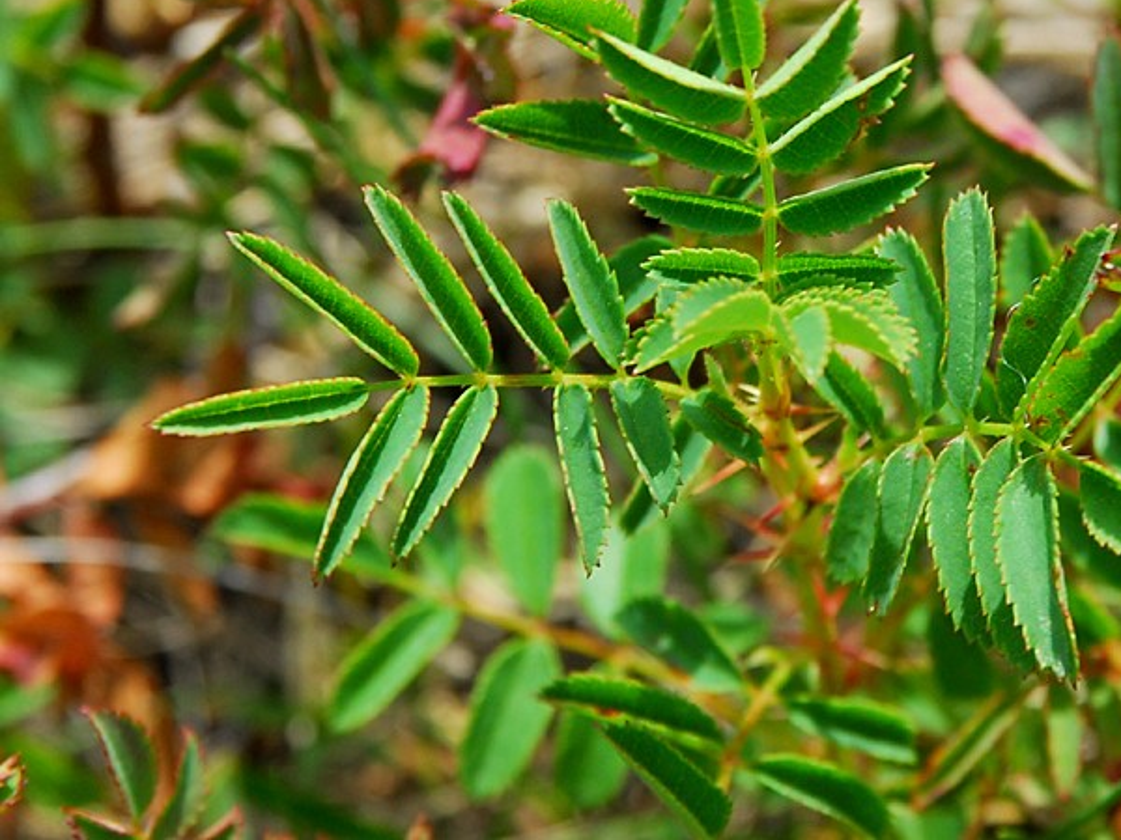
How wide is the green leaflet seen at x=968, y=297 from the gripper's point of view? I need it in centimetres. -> about 0.4 centimeters
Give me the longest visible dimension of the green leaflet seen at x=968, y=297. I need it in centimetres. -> about 1.8 centimeters
